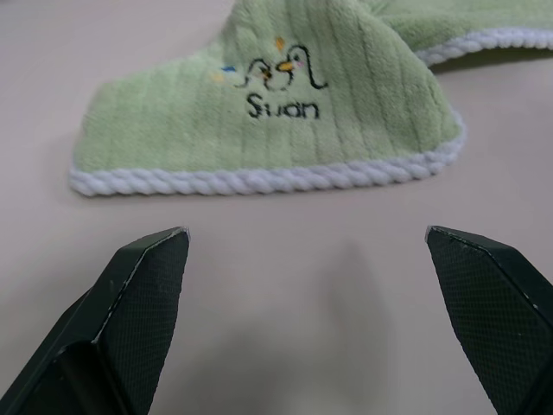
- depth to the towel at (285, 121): 7 inches
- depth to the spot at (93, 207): 6 inches
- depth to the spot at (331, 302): 5 inches
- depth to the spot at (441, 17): 8 inches
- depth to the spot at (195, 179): 6 inches
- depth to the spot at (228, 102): 7 inches
